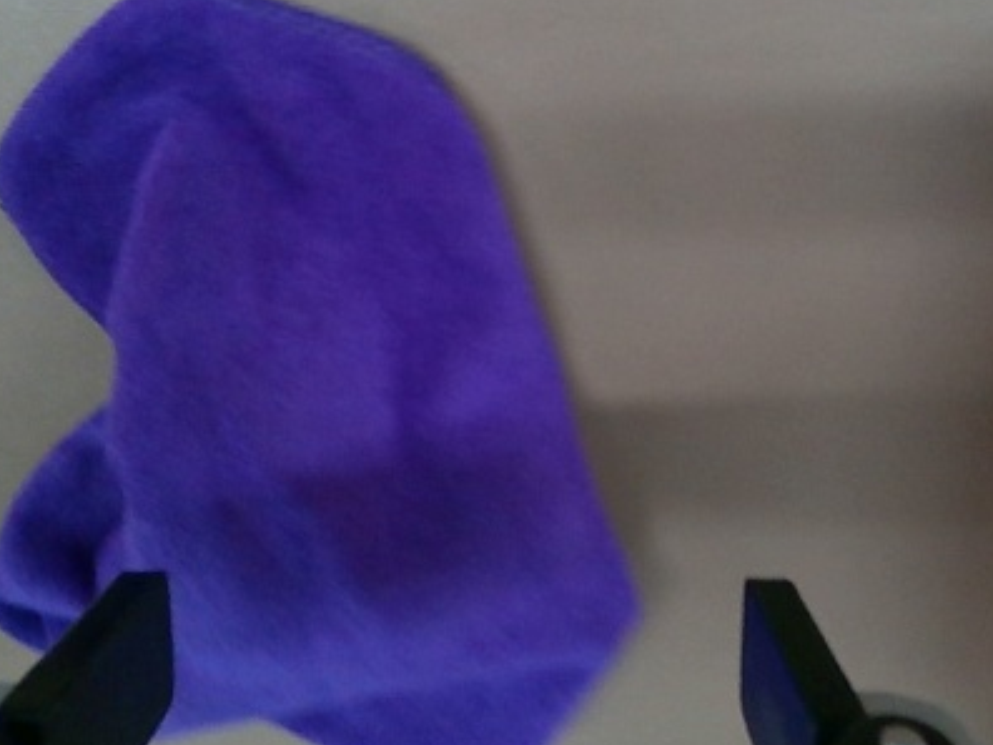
You point straight at the cloth at (332,442) after moving 33mm left and 9mm up.
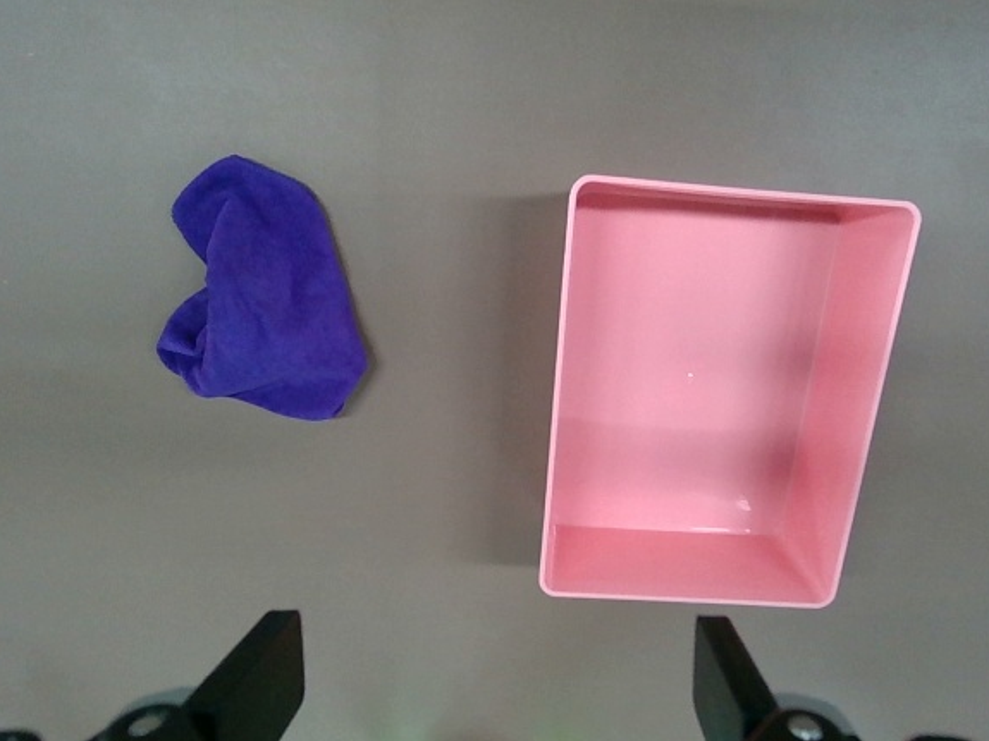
You point straight at the pink bin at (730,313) after moving 167mm right and 74mm up.
